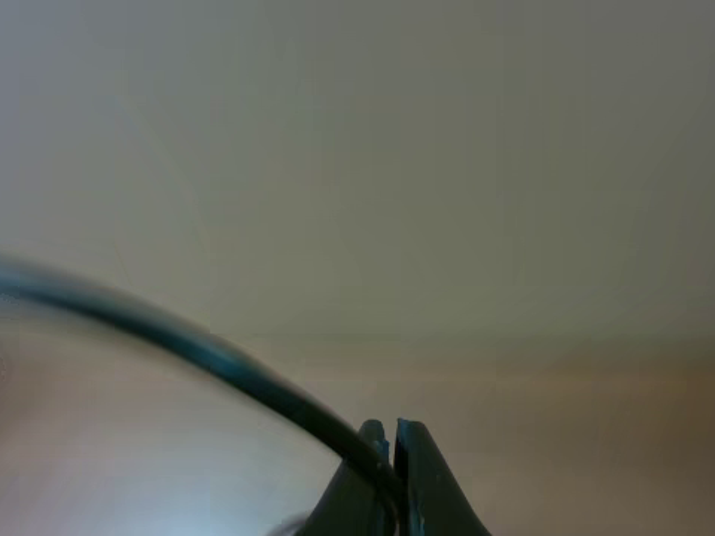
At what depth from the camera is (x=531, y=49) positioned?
1.124 feet

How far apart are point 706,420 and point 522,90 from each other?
347 millimetres

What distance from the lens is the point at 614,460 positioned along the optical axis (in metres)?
0.421

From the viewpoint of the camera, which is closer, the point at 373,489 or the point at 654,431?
the point at 373,489

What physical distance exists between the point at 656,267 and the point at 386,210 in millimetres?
259

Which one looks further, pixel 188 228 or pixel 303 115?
pixel 188 228

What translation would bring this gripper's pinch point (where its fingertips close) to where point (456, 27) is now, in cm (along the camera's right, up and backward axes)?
(6.6, 21.1, -25.4)

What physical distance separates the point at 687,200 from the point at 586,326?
170 millimetres

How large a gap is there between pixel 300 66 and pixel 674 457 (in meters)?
0.470

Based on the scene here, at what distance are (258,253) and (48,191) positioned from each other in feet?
0.848

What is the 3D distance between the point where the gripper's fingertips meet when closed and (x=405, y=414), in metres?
0.454

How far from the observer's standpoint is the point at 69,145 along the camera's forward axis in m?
0.530

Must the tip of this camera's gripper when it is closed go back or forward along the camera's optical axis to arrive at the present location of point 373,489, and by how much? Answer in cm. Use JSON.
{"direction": "back", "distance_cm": 2.7}

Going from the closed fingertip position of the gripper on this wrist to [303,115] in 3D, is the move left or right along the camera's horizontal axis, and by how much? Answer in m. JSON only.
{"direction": "left", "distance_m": 0.055}

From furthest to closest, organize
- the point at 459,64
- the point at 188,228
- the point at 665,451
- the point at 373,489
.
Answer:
the point at 188,228 → the point at 665,451 → the point at 459,64 → the point at 373,489

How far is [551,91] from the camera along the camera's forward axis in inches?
14.04

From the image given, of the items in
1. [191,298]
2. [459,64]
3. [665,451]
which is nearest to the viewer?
[459,64]

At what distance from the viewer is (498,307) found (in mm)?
512

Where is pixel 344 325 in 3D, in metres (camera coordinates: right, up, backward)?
(-0.014, -0.070, -0.599)

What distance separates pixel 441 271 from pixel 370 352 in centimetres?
16.7

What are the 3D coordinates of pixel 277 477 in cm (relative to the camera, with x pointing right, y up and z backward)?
(-8.3, -22.0, -51.6)

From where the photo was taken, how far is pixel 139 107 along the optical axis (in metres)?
0.475

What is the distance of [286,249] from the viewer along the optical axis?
54.4 centimetres

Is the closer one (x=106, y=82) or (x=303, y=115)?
(x=303, y=115)

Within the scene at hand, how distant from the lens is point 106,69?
1.498ft

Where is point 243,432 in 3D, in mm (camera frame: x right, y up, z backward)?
(-132, -192, -576)

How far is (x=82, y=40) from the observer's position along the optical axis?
1.457 feet
